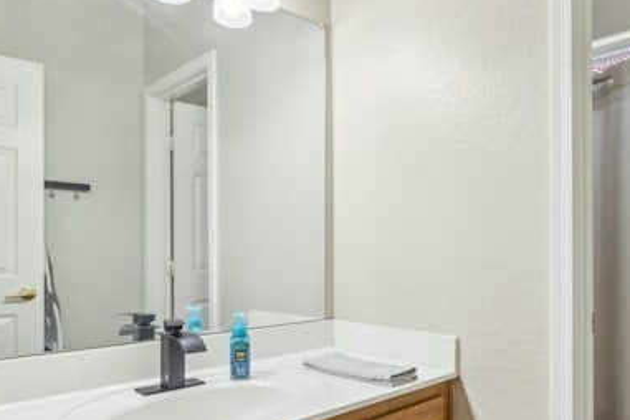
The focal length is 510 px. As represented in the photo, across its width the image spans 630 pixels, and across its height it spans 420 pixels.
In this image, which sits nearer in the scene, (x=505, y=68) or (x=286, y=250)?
(x=505, y=68)

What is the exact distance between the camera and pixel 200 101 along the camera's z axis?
5.33 ft

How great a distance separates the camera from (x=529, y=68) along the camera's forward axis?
1288 mm

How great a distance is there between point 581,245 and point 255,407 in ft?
3.00

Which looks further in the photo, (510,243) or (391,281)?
(391,281)

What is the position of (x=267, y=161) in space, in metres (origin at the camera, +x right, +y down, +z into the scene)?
(-0.15, -0.15, 1.75)

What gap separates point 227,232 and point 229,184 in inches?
5.9

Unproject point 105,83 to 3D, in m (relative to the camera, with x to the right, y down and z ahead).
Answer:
(-0.52, -0.31, 1.44)

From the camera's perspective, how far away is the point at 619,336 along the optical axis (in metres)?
1.97

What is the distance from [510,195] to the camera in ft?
4.26

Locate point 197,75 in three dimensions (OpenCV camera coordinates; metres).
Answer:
(-0.33, -0.39, 1.63)

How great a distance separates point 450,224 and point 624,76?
50.4 inches

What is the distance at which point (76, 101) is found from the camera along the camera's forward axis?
1403mm

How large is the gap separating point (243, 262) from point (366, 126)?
59 cm

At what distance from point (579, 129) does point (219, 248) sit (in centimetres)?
106

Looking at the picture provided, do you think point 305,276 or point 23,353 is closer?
point 23,353

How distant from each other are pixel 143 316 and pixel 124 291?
8 cm

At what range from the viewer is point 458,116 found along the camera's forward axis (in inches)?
56.4

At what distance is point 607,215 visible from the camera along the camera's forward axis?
208 centimetres

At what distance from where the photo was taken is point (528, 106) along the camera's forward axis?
1.28 metres

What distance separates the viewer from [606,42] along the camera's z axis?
2511 millimetres
